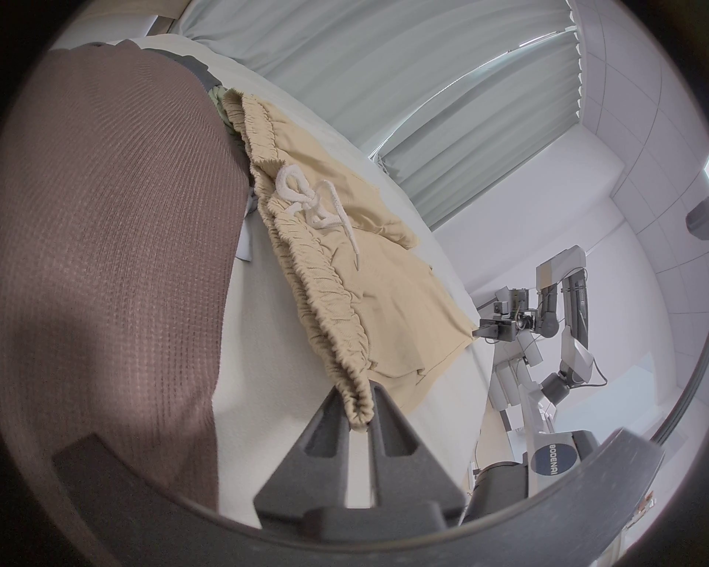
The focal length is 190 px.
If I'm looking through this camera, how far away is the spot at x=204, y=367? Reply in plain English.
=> Close to 2.4 inches.
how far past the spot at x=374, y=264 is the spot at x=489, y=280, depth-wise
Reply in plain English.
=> Something like 69.8 inches.
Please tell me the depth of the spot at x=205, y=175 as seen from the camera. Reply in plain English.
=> Roughly 3.6 inches.
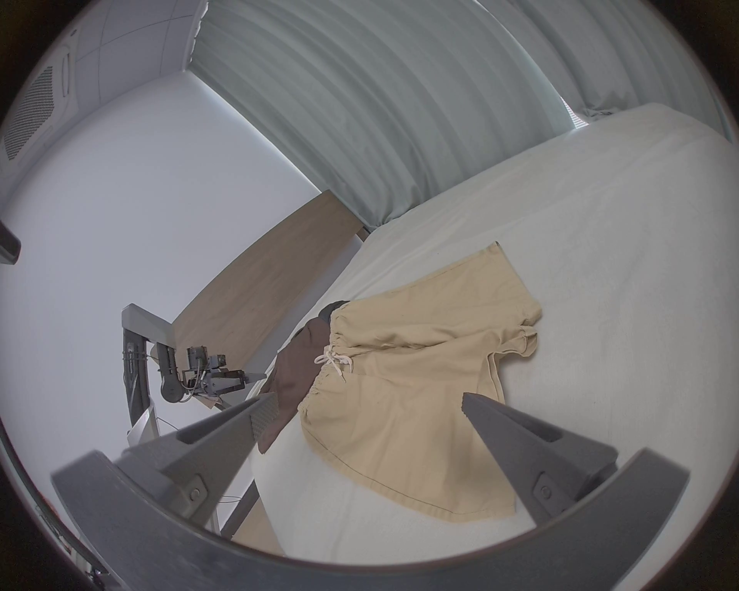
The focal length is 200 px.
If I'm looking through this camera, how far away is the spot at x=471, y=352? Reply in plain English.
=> Close to 9.4 inches.
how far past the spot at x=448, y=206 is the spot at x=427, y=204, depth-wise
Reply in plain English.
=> Something like 10.1 inches.
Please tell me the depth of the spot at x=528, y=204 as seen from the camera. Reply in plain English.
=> Roughly 15.2 inches.
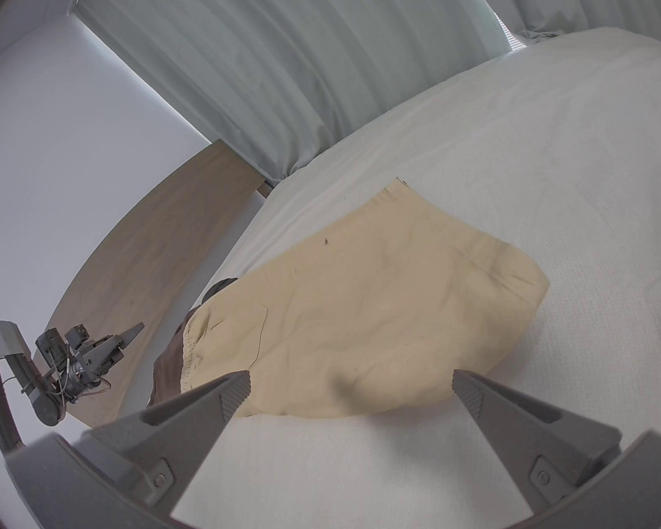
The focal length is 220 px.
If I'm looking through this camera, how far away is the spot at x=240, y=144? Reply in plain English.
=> Close to 45.3 inches.
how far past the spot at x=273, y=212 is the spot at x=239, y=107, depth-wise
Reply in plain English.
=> Something like 5.7 inches.
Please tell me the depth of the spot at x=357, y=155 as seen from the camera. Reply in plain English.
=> Roughly 23.6 inches.
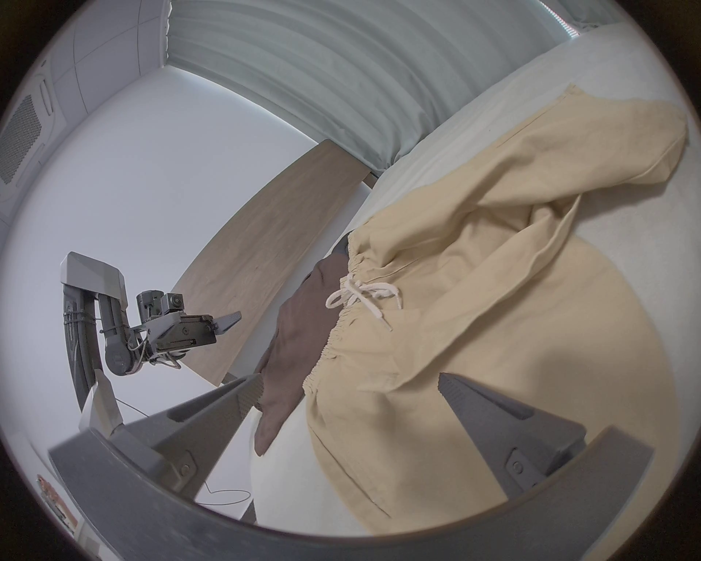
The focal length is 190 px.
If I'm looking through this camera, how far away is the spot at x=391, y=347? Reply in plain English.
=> Close to 6.8 inches.
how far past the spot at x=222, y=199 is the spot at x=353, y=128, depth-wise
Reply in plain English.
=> Something like 6.8 inches.
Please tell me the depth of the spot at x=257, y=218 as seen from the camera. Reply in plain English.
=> Roughly 33.2 inches.
